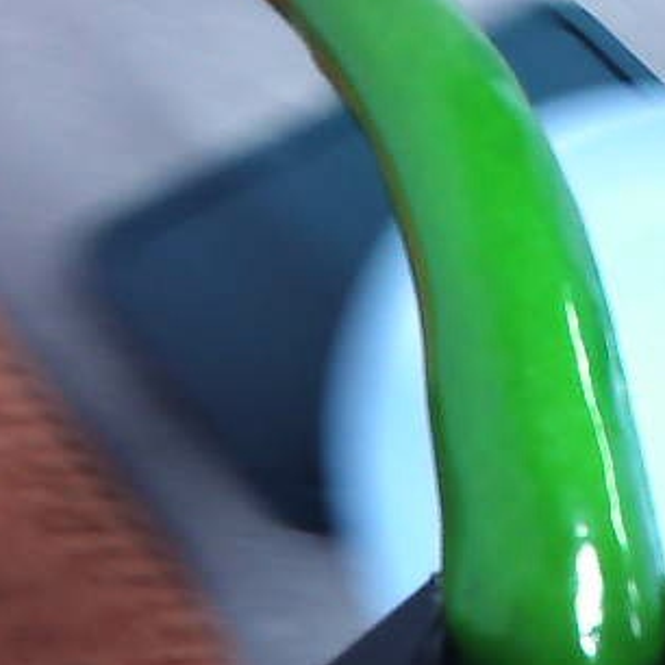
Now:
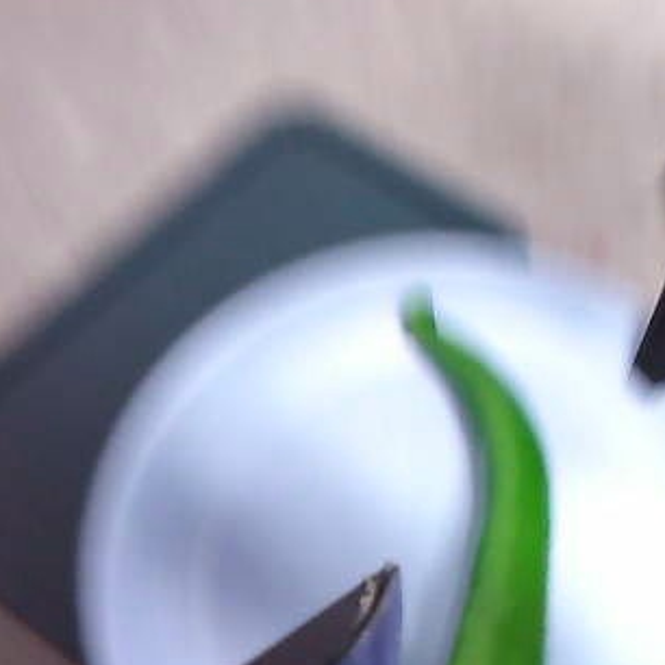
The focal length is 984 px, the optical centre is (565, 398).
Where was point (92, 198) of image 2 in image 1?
hidden
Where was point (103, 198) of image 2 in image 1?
hidden
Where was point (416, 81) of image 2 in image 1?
out of view
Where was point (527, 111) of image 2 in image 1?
out of view
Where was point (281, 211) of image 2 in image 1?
hidden
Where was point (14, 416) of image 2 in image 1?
[232, 232]
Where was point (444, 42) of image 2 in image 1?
out of view
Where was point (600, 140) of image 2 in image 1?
out of view
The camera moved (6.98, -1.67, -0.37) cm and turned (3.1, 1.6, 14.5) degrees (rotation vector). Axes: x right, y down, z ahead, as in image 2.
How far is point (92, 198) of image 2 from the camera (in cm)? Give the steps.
Match in image 1: hidden, so can't triangulate
Depth ≈ 48.1 cm
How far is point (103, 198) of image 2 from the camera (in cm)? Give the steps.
Match in image 1: hidden, so can't triangulate
Depth ≈ 48.1 cm
